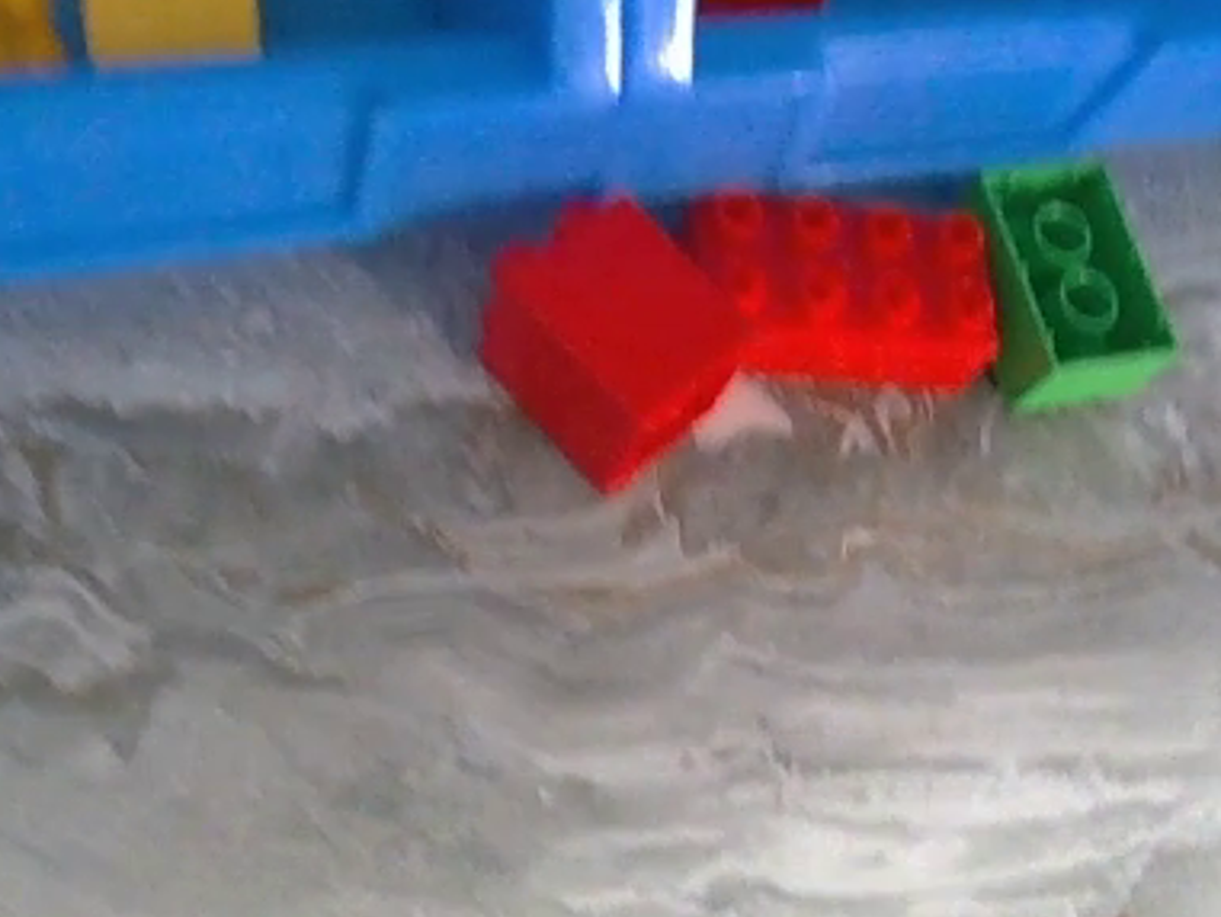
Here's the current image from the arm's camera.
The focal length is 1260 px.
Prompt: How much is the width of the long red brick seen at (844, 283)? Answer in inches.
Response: about 1.4 in

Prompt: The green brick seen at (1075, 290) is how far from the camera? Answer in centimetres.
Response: about 26.4 cm

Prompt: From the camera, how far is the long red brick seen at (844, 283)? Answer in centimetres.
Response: about 24.9 cm

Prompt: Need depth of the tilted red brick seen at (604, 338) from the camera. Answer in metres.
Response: about 0.225 m

